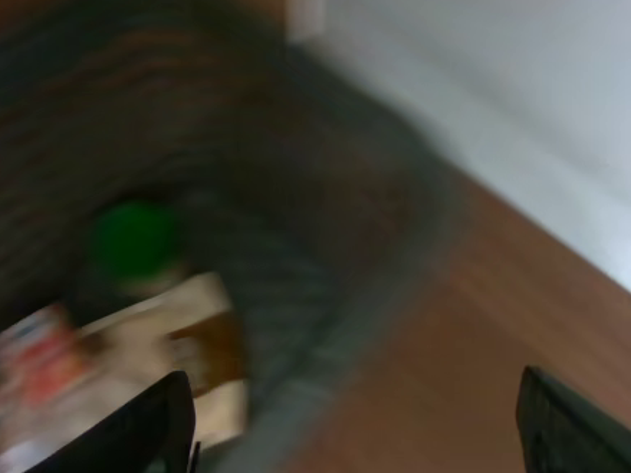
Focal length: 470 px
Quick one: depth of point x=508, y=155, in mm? 566 mm
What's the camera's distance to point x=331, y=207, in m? 0.403 m
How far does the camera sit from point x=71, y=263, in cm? 46.4 cm
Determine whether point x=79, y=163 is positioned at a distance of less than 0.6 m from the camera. yes
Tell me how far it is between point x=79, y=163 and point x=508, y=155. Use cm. 46.7 cm
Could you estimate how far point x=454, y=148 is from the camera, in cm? 62.7 cm
